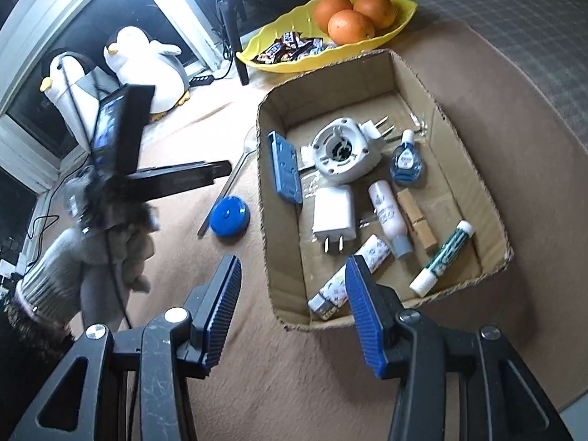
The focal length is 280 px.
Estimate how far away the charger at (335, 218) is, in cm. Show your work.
True span ≈ 3.7 cm
Edge pixels: (312, 221), (354, 217)
Apparent span = √((354 - 312)² + (221 - 217)²) = 42 px
Distance from the camera = focal length × true span / apparent span = 280 × 3.7 / 42 = 24.7 cm
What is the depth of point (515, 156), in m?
0.223
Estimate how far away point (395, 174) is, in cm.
25.3
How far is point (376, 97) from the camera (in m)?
0.325
